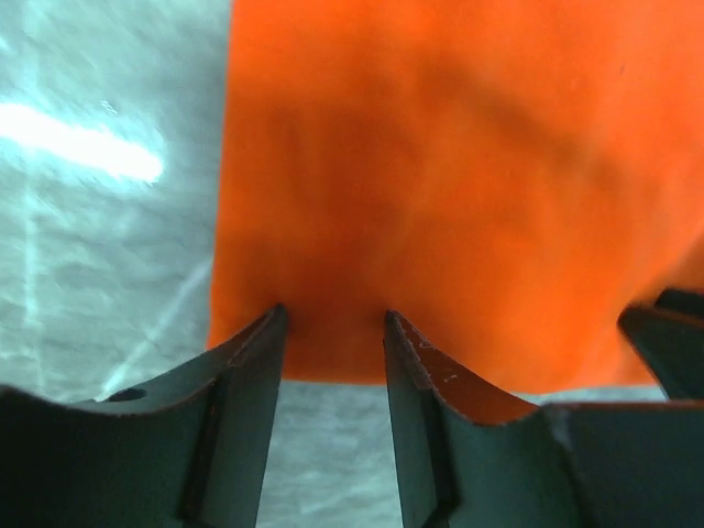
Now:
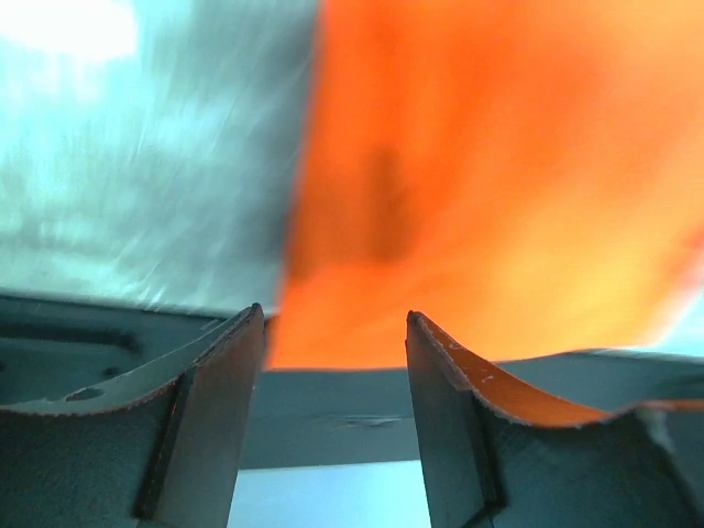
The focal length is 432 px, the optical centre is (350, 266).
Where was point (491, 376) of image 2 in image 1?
on the gripper
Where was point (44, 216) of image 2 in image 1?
out of view
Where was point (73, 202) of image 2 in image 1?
out of view
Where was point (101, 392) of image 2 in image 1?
on the gripper
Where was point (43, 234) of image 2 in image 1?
out of view
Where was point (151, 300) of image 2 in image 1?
out of view
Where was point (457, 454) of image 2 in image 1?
on the gripper
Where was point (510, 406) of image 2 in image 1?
on the gripper
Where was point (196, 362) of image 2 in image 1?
on the gripper
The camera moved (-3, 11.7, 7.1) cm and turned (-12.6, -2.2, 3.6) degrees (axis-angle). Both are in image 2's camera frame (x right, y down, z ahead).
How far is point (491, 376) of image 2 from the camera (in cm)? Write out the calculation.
Match in image 1: it moves with the camera, so can't triangulate
Depth by eye ≈ 8.8 cm
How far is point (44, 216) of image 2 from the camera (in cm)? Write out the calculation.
Match in image 1: out of view, so can't triangulate
Depth by eye ≈ 14.3 cm
